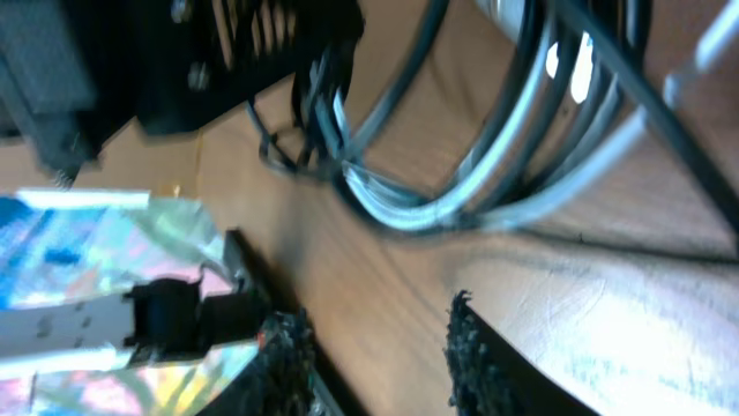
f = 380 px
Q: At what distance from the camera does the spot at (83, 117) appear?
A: Roughly 10.3 cm.
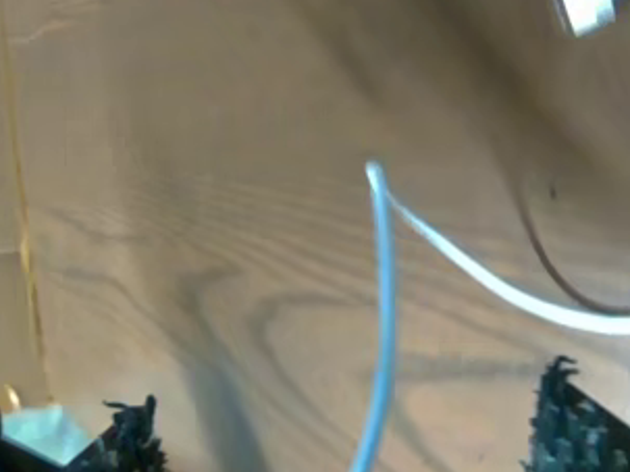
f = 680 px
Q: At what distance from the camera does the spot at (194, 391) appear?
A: Roughly 49.2 cm.
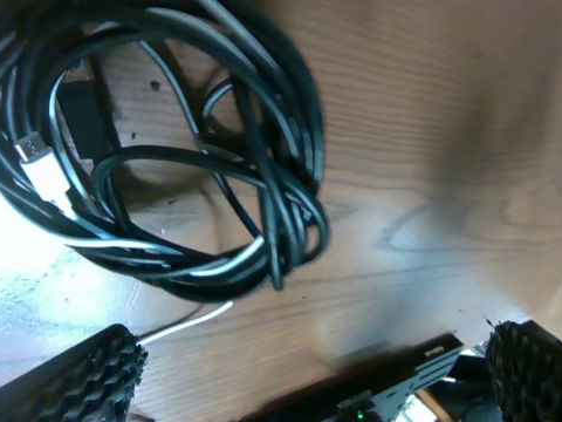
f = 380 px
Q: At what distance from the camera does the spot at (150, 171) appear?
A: Roughly 17.8 cm.
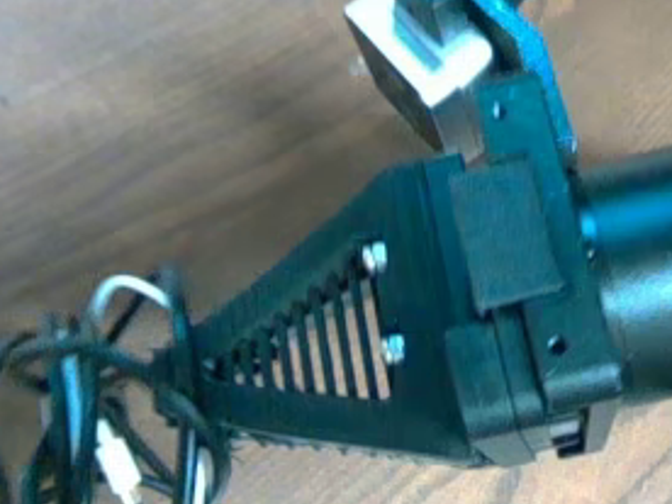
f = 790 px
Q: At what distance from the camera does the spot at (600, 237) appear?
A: Roughly 14.7 cm.
